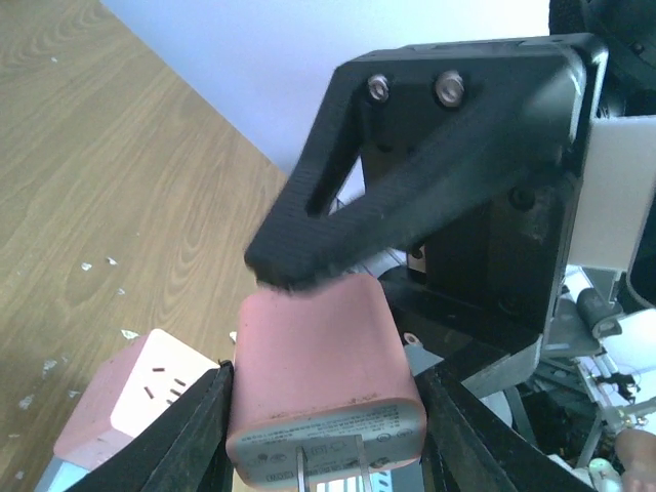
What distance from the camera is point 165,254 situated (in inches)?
14.78

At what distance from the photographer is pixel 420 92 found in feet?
0.33

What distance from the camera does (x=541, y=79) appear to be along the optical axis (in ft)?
0.26

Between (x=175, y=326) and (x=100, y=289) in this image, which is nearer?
(x=100, y=289)

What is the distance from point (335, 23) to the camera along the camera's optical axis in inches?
21.60

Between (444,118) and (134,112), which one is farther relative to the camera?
(134,112)

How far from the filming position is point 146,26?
544 mm

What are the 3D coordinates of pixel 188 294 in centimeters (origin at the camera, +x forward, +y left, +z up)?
(37.3, 12.9, -4.1)

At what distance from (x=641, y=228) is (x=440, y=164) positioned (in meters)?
0.07

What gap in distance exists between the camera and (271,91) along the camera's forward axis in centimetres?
60.9

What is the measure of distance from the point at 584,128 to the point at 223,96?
0.59m

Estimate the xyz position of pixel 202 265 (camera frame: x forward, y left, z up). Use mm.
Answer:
(406, 125, -16)

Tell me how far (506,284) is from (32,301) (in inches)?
11.36

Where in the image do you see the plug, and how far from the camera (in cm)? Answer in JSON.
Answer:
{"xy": [319, 370], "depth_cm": 8.6}

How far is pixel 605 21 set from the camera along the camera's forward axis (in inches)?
5.41

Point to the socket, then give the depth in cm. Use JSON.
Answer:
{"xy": [134, 401], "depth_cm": 19.8}

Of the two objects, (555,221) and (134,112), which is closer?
(555,221)

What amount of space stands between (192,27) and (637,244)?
0.60 metres

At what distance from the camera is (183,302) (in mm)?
364
